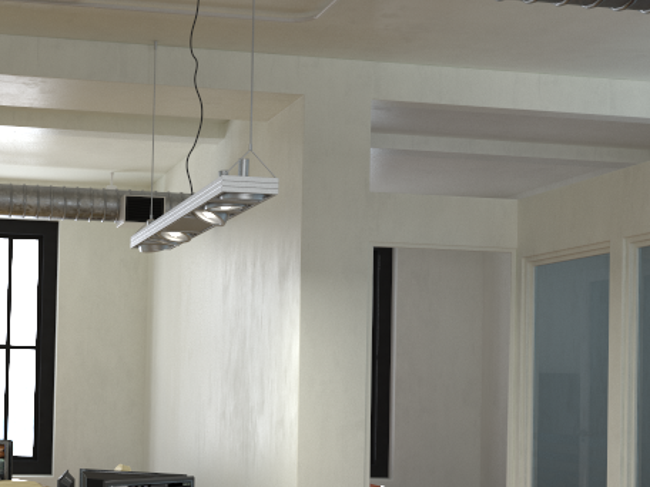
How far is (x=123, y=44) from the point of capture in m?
9.51

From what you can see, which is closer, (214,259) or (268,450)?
(268,450)

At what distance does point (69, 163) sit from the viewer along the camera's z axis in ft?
48.2

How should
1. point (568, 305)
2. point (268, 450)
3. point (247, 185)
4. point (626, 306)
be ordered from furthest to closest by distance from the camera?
point (268, 450) → point (568, 305) → point (626, 306) → point (247, 185)

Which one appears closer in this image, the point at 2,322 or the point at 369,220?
the point at 369,220

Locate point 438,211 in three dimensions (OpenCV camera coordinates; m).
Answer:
(0.87, -0.24, 10.16)

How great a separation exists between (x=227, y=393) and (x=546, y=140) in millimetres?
4237

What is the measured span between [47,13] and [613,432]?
190 inches

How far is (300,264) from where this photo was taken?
32.1 ft

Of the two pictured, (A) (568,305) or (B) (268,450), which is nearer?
(A) (568,305)

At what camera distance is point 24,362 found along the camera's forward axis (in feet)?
77.2

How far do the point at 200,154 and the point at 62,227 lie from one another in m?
3.37

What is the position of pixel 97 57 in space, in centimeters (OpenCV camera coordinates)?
(-171, -139, 944)

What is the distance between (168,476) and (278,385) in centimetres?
208

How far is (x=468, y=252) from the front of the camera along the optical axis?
1777 cm

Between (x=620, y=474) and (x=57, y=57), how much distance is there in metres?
4.97

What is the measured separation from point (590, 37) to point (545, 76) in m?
1.06

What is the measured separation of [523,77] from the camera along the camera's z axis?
10494mm

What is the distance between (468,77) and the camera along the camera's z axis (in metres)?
10.3

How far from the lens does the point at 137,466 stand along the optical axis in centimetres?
1606

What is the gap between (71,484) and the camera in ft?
26.0

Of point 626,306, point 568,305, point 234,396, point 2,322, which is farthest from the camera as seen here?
point 2,322

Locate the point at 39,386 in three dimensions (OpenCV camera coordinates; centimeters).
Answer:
(-372, 186, 1608)
